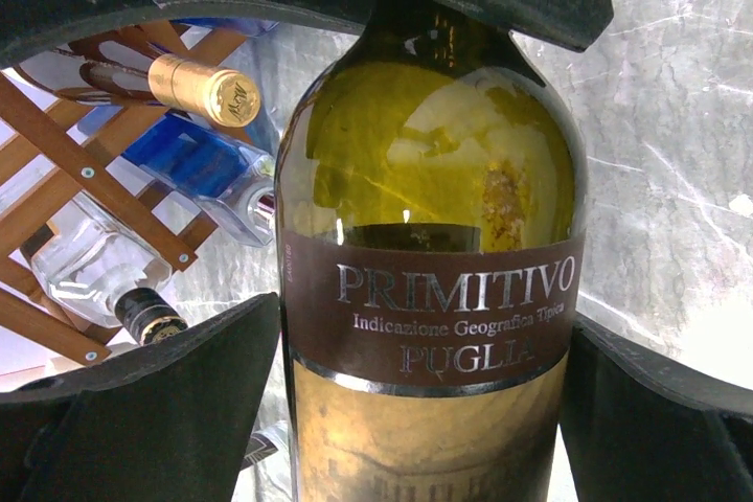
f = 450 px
In the photo, the black cap @ <146, 314> is found to the left of the gripper.
Centering the tool tip on the wine bottle @ <430, 177> calls for a sideways translation of 0.007m right.
Compared with the fingertips, the wine rack @ <54, 328> sits off to the side by 0.278m left.
